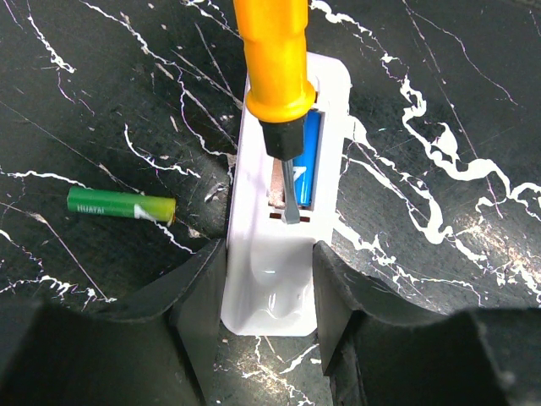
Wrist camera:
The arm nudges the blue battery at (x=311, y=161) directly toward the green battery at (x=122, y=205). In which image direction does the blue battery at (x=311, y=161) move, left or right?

Left

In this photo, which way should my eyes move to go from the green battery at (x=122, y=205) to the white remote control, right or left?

Right

